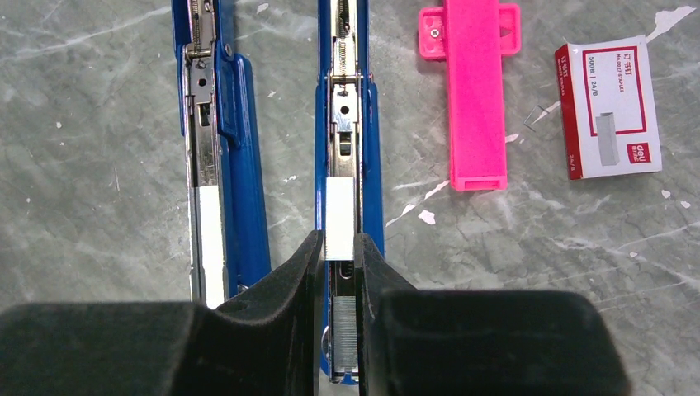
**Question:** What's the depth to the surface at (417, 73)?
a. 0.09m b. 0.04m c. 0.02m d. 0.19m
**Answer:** d

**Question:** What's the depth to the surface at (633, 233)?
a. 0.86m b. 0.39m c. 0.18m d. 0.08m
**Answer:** c

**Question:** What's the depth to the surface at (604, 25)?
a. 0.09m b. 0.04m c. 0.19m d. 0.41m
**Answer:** c

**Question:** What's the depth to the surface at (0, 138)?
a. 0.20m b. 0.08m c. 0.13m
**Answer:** a

